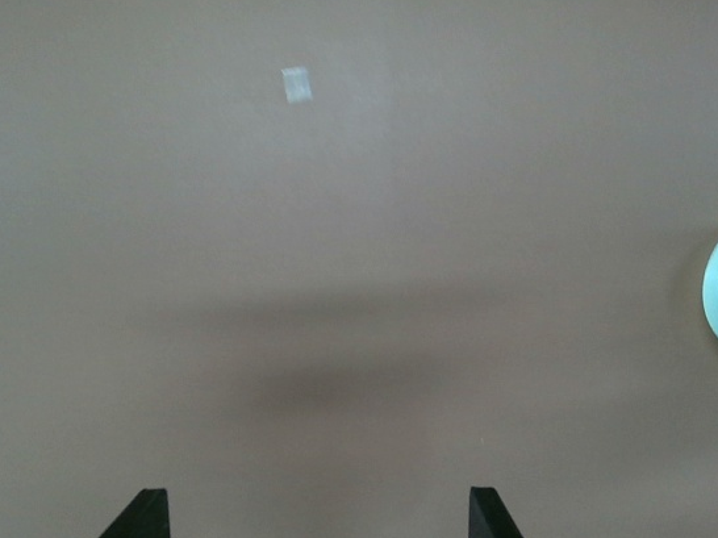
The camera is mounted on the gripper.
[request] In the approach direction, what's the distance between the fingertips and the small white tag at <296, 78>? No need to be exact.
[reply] Around 0.36 m forward.
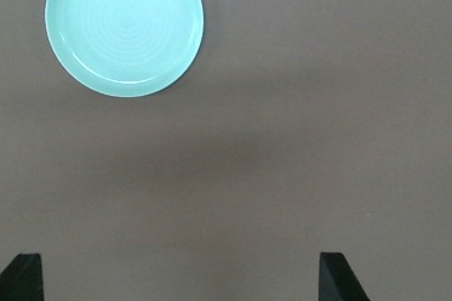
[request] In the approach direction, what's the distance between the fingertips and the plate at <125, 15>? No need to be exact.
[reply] Around 0.41 m forward.
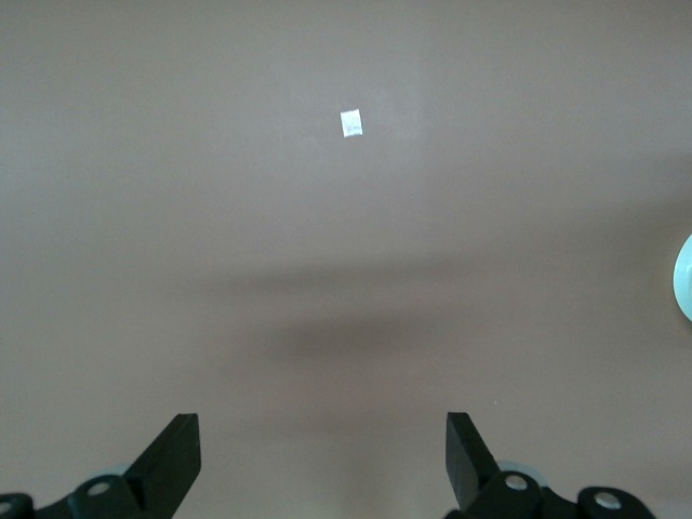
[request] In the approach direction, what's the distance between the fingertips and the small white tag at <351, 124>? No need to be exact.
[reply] Around 0.39 m forward.
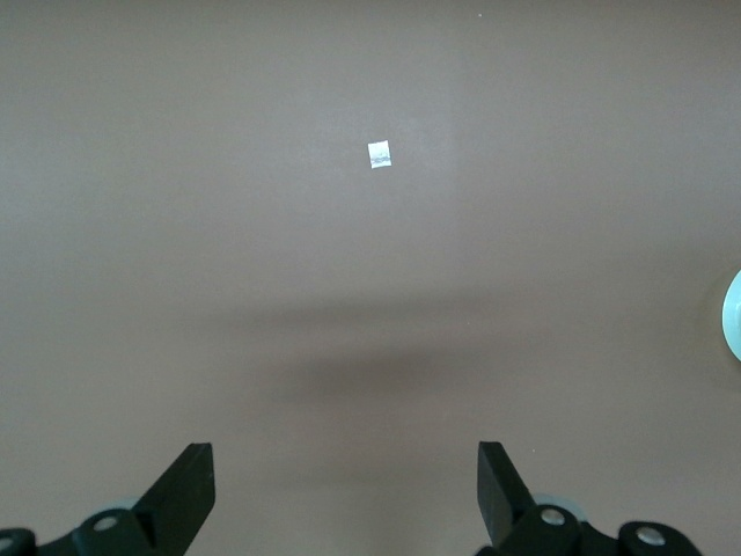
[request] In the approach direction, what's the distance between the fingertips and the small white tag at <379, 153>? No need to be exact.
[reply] Around 0.40 m forward.
